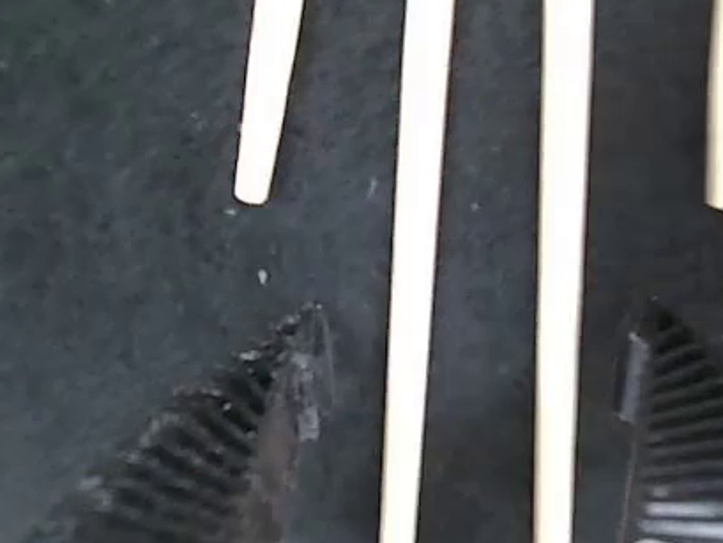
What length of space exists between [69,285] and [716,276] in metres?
0.102

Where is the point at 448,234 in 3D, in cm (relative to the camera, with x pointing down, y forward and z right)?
(-0.6, 12.4, 1.3)

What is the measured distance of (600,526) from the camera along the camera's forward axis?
15.3 centimetres

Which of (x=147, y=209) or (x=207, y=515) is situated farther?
(x=147, y=209)

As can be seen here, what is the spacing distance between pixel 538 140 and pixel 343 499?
0.241ft

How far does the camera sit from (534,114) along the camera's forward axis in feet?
0.379

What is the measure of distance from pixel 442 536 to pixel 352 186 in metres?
0.072

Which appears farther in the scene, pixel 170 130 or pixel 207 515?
pixel 170 130

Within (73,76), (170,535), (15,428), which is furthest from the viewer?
(15,428)

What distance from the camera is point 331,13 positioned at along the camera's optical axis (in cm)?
10.8

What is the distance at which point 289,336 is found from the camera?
0.402ft

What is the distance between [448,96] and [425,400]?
53mm

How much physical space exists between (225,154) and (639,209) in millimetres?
64

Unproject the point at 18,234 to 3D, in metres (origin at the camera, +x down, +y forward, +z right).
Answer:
(-0.006, 0.121, -0.051)

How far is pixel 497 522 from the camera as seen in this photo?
5.97 inches

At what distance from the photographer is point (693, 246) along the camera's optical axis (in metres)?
0.126

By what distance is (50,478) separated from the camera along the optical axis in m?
0.142

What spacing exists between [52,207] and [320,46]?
0.046m

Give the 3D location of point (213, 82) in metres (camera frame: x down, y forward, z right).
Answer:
(-0.026, 0.112, -0.021)

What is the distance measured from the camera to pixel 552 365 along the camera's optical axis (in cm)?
13.3

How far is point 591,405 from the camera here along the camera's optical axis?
0.140m

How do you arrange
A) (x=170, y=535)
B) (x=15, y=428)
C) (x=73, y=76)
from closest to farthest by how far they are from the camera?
(x=170, y=535) → (x=73, y=76) → (x=15, y=428)
